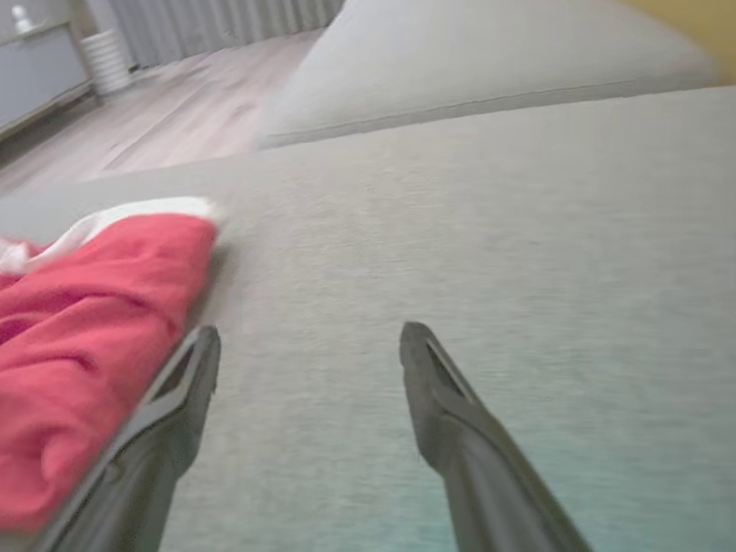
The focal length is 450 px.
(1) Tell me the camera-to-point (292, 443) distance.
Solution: 151 mm
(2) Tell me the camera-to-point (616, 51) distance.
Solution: 535 mm
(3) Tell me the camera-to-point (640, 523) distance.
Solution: 124 mm
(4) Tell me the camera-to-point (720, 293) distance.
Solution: 180 mm
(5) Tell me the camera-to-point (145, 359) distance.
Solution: 166 mm
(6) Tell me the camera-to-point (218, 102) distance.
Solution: 2130 mm
